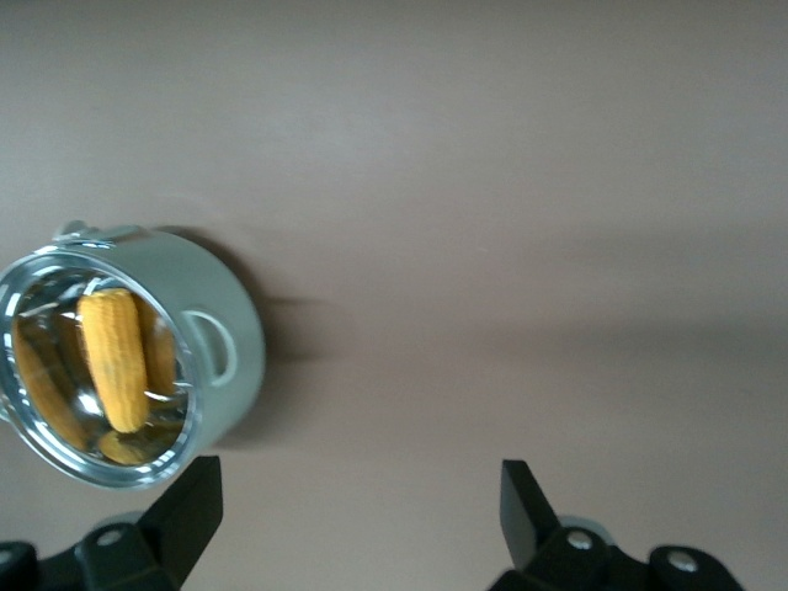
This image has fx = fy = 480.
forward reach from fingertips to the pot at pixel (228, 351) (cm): 28.8
